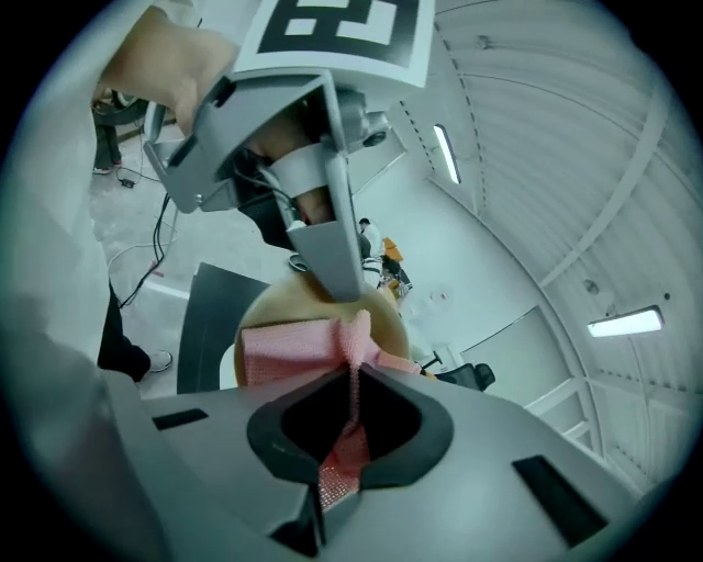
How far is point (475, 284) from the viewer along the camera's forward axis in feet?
8.900

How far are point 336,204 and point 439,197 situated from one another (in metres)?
4.368

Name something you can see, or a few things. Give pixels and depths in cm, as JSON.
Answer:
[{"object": "cloth", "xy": [297, 353], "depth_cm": 9.0}, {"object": "bowl", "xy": [275, 307], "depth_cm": 11.2}]

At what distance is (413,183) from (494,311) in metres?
3.424

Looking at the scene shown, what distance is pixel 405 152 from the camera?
3.166 meters

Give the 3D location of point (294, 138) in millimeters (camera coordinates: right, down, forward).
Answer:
(-37, -86, 78)

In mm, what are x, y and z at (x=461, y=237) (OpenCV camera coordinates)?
(2170, -903, 3001)

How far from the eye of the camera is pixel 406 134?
107.63 inches

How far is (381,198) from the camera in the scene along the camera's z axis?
3.916m

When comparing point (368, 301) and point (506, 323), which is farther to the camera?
point (506, 323)

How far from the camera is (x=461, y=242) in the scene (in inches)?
117.42

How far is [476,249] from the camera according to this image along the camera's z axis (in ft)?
9.245

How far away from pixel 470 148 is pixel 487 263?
2.023 metres

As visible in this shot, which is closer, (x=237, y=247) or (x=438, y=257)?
(x=237, y=247)

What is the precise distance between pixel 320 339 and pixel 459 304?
3.375 meters

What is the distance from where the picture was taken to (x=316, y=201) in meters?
0.087

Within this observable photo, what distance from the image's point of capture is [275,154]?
8.0 cm

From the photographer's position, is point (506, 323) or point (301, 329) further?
point (506, 323)
